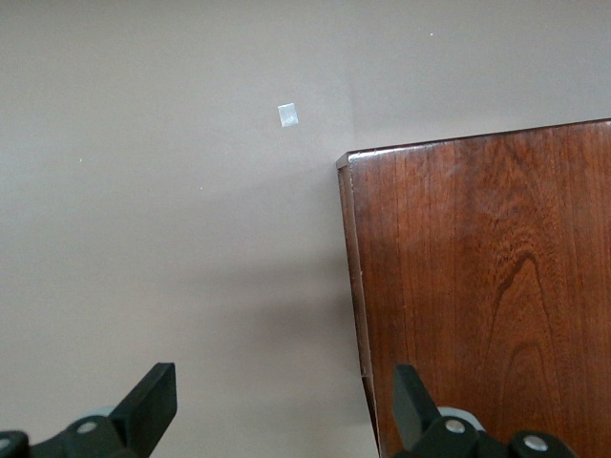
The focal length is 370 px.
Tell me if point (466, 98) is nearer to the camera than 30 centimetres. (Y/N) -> N
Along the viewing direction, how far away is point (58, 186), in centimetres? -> 54.7 centimetres
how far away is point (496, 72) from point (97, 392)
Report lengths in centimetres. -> 78.0 centimetres
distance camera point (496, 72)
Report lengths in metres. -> 0.515 metres
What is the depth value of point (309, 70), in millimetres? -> 518 millimetres
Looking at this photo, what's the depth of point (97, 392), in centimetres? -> 59.3 centimetres
